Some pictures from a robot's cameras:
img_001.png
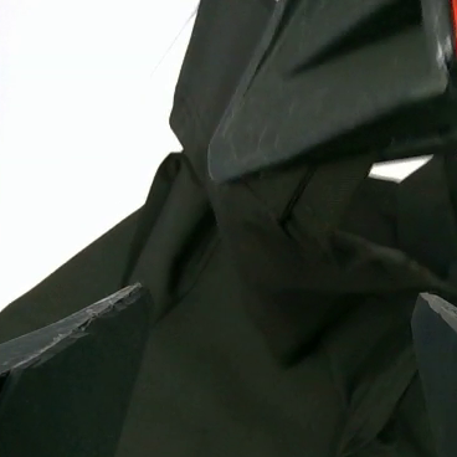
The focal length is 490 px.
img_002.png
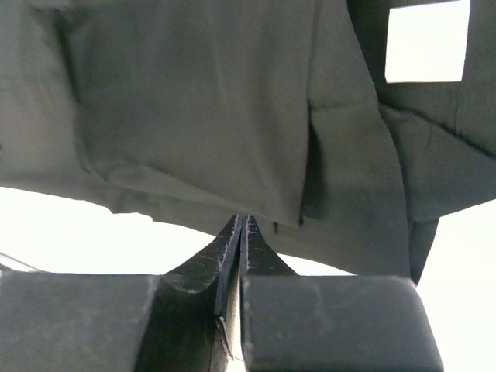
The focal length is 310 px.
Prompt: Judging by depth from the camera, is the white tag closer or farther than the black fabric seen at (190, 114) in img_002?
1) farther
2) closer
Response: 2

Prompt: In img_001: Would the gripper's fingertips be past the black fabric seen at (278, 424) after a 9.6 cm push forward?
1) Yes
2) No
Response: 1

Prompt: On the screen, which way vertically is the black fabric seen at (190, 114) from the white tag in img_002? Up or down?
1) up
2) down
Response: 2

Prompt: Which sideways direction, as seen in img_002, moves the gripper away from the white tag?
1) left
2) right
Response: 1

